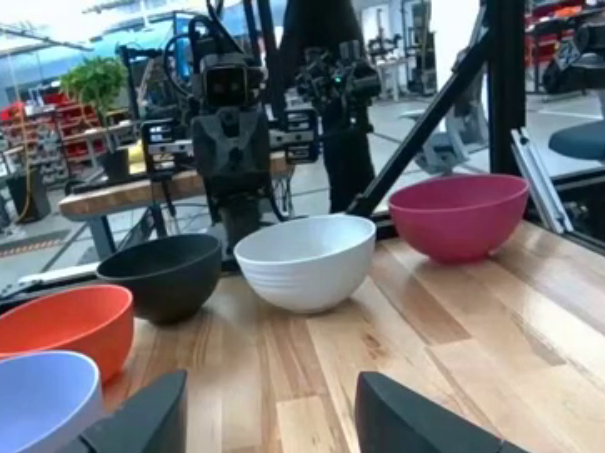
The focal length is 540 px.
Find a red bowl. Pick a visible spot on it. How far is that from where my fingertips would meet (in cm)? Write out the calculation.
Where the fingertips would meet: pixel (282, 398), depth: about 11.0 cm
Red bowl: pixel (455, 214), depth: about 56.8 cm
Forward = object depth - fingertip depth = 56.8 - 11.0 = 45.8 cm
Right of the fingertips: about 22.6 cm
Down from the fingertips: about -11.5 cm
Total distance = sqrt(forward^2 + right^2 + down^2) = sqrt(45.8^2 + 22.6^2 + (-11.5)^2) = 52.4 cm
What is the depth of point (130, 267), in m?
0.71
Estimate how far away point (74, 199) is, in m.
1.81
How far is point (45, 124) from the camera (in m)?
4.86
